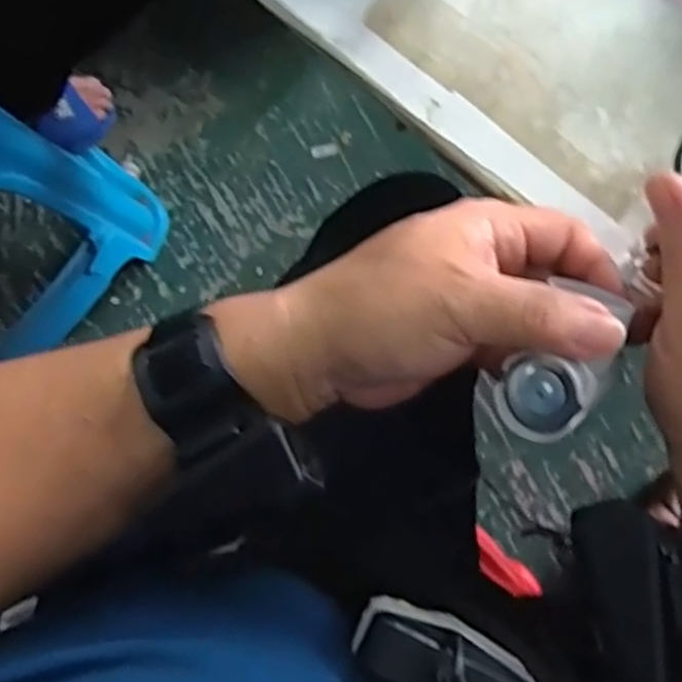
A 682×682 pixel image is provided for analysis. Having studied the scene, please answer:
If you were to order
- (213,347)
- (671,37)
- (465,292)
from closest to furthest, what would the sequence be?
(465,292) → (213,347) → (671,37)

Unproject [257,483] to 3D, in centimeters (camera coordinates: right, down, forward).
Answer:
(-3.1, 5.3, 30.1)

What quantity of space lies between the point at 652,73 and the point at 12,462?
33.0 centimetres

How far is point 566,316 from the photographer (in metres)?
0.267

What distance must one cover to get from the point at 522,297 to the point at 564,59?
159mm

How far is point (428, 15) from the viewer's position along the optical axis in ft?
1.204

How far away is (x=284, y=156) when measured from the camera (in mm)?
1149

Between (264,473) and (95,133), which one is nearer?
(264,473)

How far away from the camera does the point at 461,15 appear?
0.366 meters

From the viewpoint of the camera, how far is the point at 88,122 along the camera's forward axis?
1.022m

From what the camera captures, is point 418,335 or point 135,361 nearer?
point 418,335

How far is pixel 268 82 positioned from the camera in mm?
1159

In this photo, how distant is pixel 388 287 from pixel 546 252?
0.256 feet

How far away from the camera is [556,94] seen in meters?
0.355

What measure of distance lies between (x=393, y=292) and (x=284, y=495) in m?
0.087

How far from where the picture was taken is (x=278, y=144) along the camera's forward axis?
1148 mm

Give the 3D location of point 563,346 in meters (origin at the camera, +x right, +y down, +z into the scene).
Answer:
(0.082, 0.002, 0.272)

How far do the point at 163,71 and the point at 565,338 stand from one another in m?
1.071

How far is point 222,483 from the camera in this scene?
31.0 centimetres

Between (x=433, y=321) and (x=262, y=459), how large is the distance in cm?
8.4

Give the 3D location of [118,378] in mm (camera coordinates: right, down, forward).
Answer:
(-85, 13, 308)

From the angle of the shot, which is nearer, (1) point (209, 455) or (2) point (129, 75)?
(1) point (209, 455)

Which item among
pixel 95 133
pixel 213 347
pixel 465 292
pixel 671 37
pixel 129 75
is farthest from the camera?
pixel 129 75
